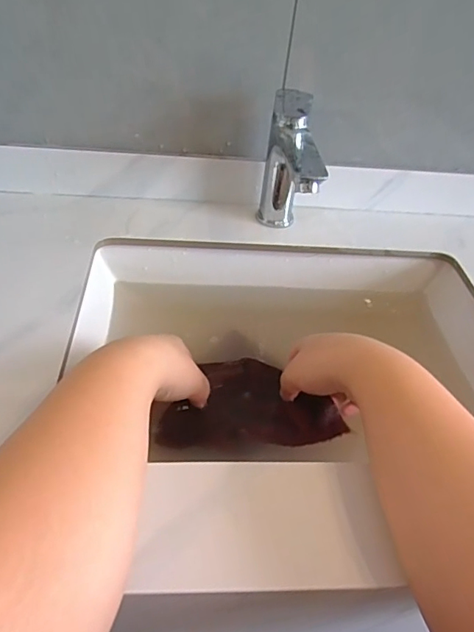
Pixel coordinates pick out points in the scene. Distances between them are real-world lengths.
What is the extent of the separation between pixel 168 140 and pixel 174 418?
350 mm

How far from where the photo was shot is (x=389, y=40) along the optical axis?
58.2cm

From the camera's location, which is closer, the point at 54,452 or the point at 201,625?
the point at 54,452

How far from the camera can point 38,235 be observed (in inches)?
23.07

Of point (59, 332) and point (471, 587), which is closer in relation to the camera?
point (471, 587)

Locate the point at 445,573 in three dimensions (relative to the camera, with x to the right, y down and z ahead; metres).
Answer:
(0.122, 0.151, 0.294)

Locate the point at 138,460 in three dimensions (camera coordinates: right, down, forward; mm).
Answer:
(-66, 98, 337)

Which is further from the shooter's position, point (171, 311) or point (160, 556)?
point (171, 311)

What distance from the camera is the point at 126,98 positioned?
23.28 inches

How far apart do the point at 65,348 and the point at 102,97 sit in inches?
12.41

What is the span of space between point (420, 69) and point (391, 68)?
1.38 inches

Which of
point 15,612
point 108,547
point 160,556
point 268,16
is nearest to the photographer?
point 15,612

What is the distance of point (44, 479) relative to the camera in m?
0.279

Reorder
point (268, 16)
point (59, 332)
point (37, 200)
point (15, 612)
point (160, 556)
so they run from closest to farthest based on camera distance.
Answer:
point (15, 612) → point (160, 556) → point (59, 332) → point (268, 16) → point (37, 200)

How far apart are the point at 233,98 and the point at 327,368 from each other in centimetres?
36.3

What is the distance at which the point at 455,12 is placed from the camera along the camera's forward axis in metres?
0.567

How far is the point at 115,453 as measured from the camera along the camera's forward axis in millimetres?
317

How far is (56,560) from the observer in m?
0.256

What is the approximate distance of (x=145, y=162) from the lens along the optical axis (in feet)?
2.100

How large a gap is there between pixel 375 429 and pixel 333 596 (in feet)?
0.381

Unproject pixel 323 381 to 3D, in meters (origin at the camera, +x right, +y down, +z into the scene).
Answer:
(0.074, 0.056, 0.431)

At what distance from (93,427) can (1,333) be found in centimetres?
20.1

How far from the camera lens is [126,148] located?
0.630 m
